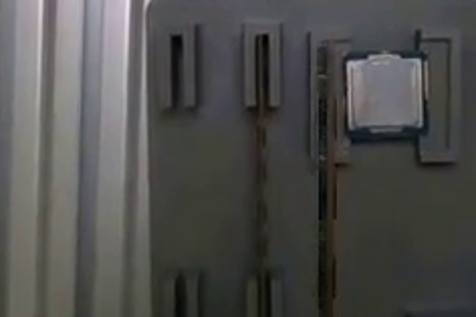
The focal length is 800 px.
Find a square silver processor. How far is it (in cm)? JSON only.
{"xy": [386, 81], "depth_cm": 34.1}
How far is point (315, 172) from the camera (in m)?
0.354
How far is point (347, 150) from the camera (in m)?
0.356
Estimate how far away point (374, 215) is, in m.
0.355
